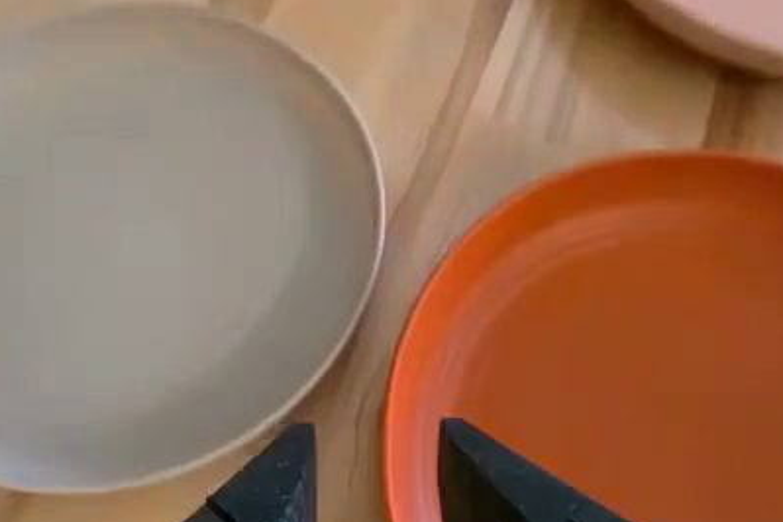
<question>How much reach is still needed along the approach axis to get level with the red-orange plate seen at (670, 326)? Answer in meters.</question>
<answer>0.107 m</answer>
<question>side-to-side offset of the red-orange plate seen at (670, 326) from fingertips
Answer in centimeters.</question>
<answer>right by 10.8 cm</answer>
